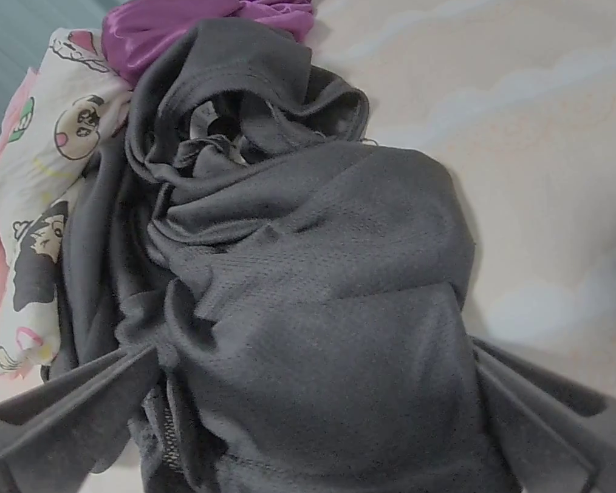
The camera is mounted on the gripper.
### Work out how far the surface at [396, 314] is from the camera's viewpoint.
Around 7.7 cm.

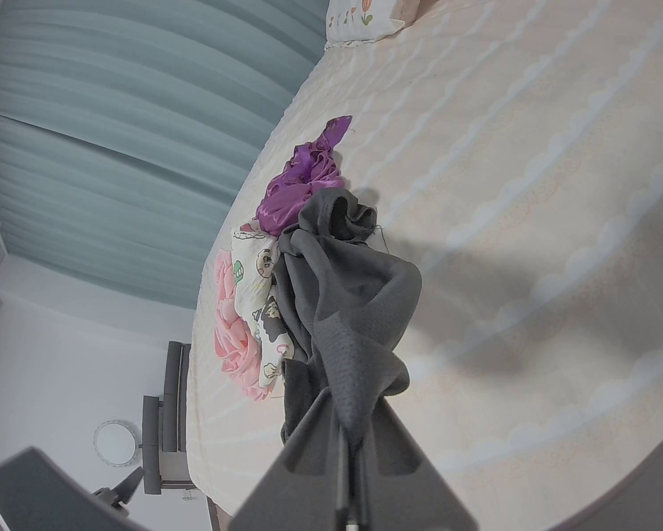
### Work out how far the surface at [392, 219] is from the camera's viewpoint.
Around 24.2 cm.

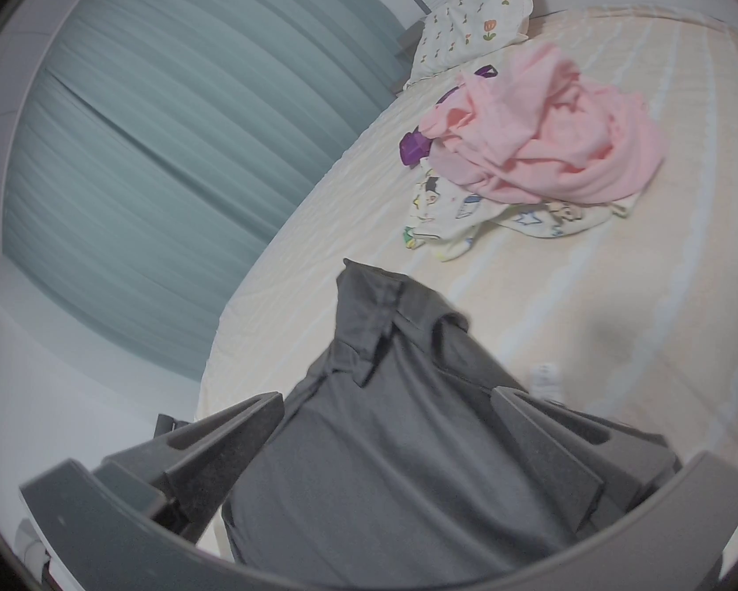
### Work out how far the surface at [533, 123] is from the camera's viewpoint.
Around 11.7 cm.

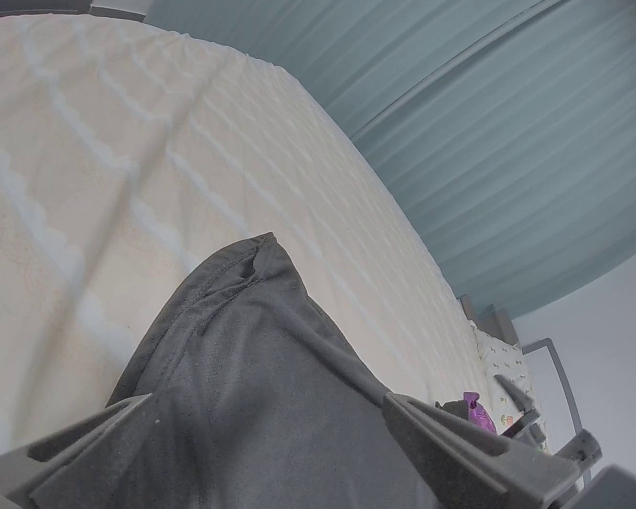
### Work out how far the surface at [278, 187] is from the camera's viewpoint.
Around 32.6 cm.

